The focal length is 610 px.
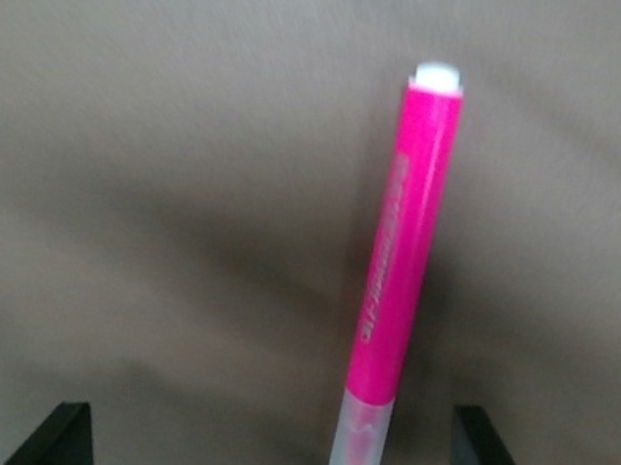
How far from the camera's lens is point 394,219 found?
156 millimetres

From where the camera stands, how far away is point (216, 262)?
6.90 inches

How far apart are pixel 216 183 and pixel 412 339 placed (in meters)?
0.073

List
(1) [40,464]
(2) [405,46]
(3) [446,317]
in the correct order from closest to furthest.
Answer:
(1) [40,464]
(2) [405,46]
(3) [446,317]

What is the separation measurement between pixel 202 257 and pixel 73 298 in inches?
1.60

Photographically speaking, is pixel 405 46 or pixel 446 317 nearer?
pixel 405 46

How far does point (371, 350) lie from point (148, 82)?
0.093m

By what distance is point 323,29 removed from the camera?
0.510 feet

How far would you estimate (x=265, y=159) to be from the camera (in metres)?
0.166

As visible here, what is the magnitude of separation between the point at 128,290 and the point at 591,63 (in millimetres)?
142

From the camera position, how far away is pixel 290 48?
15.7 centimetres

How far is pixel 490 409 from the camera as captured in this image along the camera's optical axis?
18.8 centimetres

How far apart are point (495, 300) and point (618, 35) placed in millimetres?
79

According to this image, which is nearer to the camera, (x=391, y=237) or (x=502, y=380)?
(x=391, y=237)

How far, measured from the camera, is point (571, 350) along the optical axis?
0.597 ft

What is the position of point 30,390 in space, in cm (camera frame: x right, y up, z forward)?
(-8.5, -4.8, 18.9)

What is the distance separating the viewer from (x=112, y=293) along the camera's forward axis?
0.179 metres

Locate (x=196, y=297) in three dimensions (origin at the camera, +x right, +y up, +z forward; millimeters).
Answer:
(-33, -18, 179)

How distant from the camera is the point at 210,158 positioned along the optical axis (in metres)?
0.166

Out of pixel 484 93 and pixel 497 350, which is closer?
pixel 484 93

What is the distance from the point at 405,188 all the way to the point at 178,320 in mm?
78

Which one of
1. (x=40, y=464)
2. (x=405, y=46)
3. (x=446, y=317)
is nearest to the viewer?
(x=40, y=464)

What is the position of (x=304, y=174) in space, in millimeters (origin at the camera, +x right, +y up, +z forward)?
(-2, 16, 167)
